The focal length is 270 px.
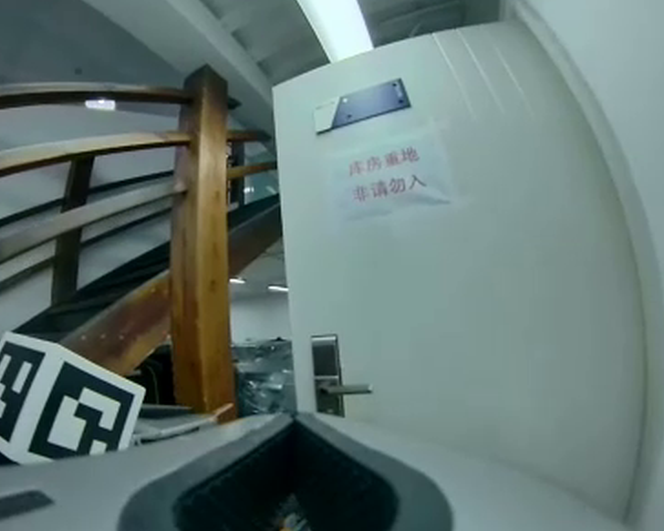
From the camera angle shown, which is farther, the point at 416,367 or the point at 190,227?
the point at 190,227

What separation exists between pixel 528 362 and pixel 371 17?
155.3cm

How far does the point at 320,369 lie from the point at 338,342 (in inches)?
3.28

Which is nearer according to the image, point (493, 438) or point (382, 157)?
point (493, 438)

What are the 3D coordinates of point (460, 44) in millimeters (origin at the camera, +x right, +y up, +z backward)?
(408, 663, -682)

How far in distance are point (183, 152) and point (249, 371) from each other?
3.336ft

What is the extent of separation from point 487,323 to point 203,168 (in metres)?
0.98

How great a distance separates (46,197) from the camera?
1259 millimetres

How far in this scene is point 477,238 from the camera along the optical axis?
0.60 metres

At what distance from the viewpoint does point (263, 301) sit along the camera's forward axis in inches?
120.49

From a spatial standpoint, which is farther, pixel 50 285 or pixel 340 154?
pixel 50 285

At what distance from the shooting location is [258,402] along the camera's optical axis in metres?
1.20

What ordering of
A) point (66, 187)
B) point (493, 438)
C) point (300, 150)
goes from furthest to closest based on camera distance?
point (66, 187)
point (300, 150)
point (493, 438)

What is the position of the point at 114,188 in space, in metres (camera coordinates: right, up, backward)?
(-1.762, 0.645, -1.799)

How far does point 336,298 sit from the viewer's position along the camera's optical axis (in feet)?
2.24

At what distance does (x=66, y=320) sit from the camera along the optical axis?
889 millimetres

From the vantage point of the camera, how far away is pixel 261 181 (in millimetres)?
2538

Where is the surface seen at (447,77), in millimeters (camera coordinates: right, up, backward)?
(340, 529, -681)

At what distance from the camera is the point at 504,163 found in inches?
23.76

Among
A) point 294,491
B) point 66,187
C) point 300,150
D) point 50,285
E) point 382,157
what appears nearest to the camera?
point 294,491

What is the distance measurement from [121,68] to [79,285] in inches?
57.85

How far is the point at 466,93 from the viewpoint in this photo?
2.157 ft

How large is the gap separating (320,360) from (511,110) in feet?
2.66
